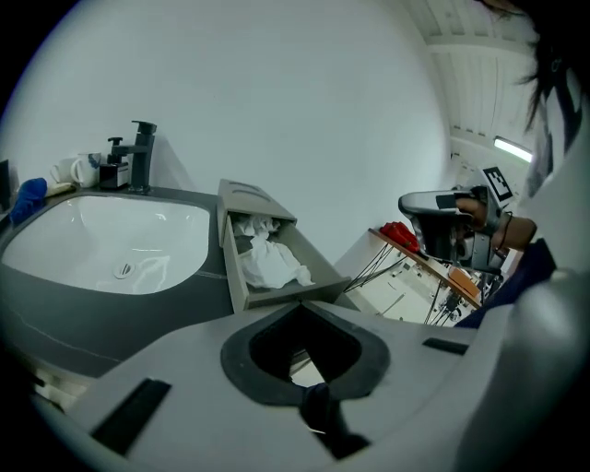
The spot at pixel (341, 170) has a depth from the camera of 62.1cm.
The 3D distance between the spot at pixel (398, 218) and the spot at pixel (358, 258) comes to 62.1cm.
The additional distance from the camera to the spot at pixel (398, 218), beyond the spot at pixel (179, 176), is 89.5cm.
Seen from the camera, the spot at pixel (377, 227) lies at a depth of 107.6cm.
The spot at pixel (358, 258) appears at a camera distance of 118.0cm.
Of the two, the spot at pixel (216, 141) and the spot at pixel (394, 212), the one nearest the camera is the spot at pixel (216, 141).
The spot at pixel (216, 141) lies at a distance from the spot at pixel (377, 227) of about 120.6cm.
